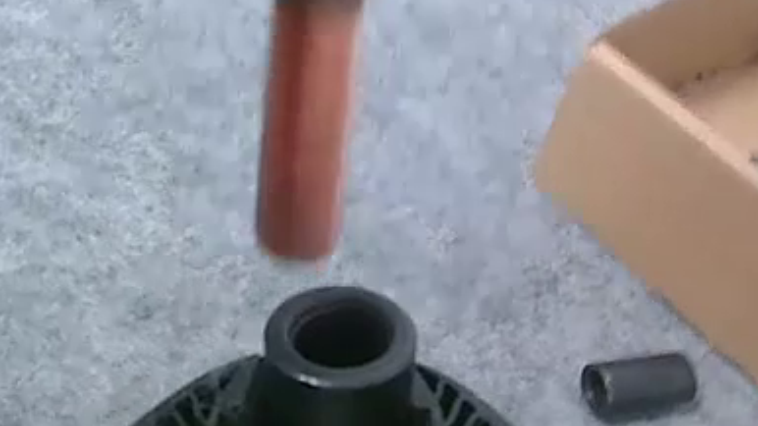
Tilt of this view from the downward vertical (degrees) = 42
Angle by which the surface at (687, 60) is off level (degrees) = 86
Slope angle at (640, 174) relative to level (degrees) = 89
